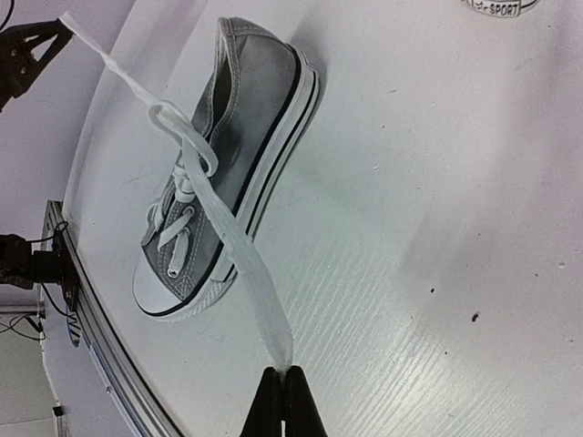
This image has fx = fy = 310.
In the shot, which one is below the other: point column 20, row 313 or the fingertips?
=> The fingertips.
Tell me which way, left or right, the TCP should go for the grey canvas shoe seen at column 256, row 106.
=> Left.
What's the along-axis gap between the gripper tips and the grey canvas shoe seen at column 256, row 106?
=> ~14.7 cm.
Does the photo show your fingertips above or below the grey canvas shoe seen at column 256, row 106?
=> Below.
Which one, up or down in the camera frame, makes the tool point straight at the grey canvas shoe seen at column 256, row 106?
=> Up.
